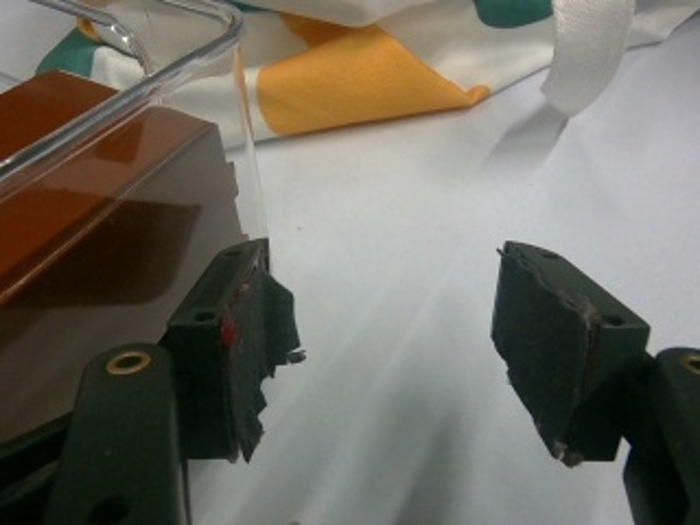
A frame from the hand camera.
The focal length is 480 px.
Who is nearer to the camera, the point at [596, 364] or the point at [447, 499]?
point at [596, 364]

I want to know how far the point at [165, 300] is from the point at [106, 162]. Use cm. Digits only.
2.7

Can you measure the point at [596, 364] to the point at [418, 219] (cm)? Digits only.
10.2

distance camera the point at [106, 162]
Use cm. Digits only.
8.6

